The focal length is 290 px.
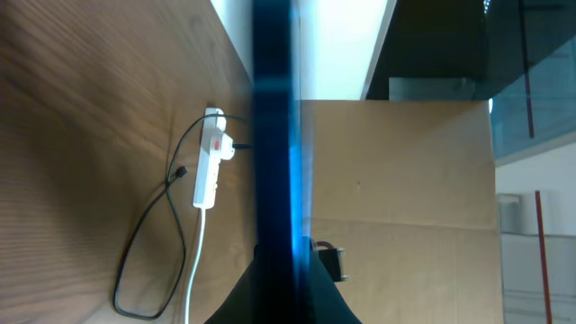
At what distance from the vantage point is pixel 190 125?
549mm

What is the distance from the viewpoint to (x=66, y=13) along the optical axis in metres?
0.275

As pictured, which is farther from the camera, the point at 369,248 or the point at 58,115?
the point at 369,248

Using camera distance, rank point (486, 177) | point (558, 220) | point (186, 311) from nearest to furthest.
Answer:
point (186, 311)
point (486, 177)
point (558, 220)

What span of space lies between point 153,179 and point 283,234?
17.06 inches

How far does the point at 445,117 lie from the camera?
3.227 ft

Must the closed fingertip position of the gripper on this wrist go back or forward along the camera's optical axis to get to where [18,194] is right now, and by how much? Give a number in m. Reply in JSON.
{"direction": "forward", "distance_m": 0.148}

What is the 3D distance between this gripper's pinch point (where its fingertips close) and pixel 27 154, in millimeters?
276

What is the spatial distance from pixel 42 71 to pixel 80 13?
0.078 m

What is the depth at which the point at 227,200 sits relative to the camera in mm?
790

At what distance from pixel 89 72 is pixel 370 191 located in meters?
0.843

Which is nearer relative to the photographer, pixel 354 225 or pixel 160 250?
pixel 160 250

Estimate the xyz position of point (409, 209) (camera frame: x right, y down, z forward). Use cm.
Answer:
(38.4, 15.1, 94.3)

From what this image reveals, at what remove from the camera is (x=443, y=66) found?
1.156 meters

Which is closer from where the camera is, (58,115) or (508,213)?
(58,115)

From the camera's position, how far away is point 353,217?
966 millimetres

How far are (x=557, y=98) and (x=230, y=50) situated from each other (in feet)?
10.335

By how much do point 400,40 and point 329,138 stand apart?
434 mm

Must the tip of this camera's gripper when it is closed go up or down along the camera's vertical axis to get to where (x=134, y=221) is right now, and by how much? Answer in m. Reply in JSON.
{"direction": "down", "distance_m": 0.048}

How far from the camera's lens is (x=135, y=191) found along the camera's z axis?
15.64 inches

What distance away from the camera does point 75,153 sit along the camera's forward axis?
0.296 metres

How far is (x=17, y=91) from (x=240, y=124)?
25.25 inches

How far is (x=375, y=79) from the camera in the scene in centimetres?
104.2

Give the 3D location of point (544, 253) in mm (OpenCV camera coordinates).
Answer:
(2619, 934, 2973)

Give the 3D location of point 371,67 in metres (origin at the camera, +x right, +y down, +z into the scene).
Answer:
(0.231, -0.273, 0.832)

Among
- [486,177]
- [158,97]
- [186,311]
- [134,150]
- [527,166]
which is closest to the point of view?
[134,150]

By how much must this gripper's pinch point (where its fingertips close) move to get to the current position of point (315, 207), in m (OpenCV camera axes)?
(0.086, 0.118, 0.895)
